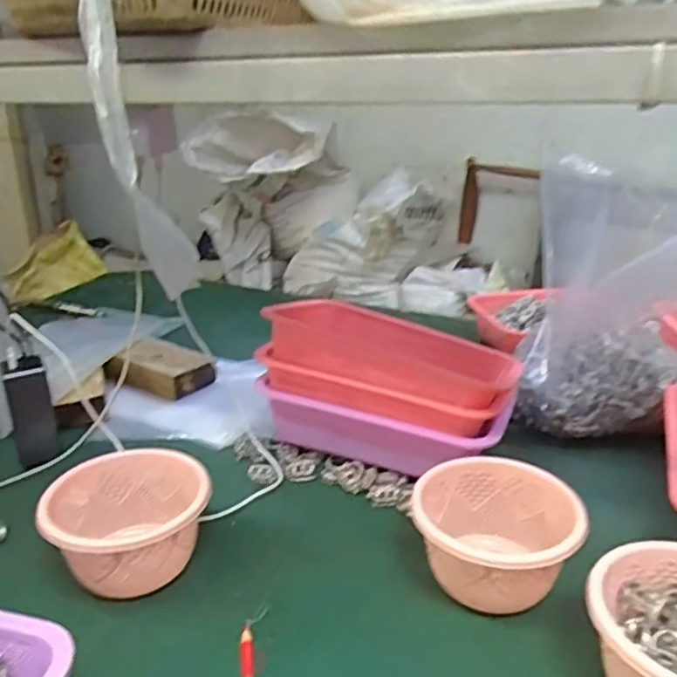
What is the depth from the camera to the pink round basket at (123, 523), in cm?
59.8
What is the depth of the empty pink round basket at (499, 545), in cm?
58.5
